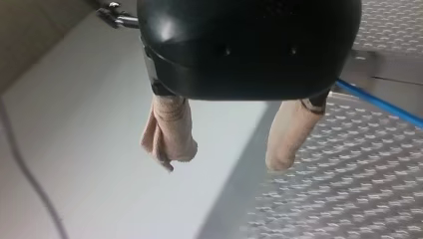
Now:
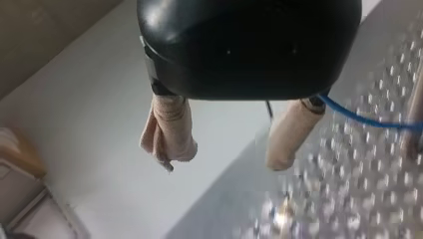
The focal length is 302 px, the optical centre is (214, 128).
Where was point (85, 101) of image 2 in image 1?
out of view
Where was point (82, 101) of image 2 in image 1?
out of view
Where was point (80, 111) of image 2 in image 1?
out of view
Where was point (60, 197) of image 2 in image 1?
out of view
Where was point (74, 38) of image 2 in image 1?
out of view
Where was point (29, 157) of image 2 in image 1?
out of view
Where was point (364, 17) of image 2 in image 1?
[195, 231]
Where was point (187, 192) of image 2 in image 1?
out of view
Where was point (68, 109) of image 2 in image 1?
out of view
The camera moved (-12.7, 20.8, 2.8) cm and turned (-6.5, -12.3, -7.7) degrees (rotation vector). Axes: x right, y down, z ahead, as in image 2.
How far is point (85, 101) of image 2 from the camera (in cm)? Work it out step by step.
Match in image 1: out of view, so can't triangulate
Estimated depth ≈ 159.7 cm
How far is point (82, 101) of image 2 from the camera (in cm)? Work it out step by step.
Match in image 1: out of view, so can't triangulate
Estimated depth ≈ 160.6 cm
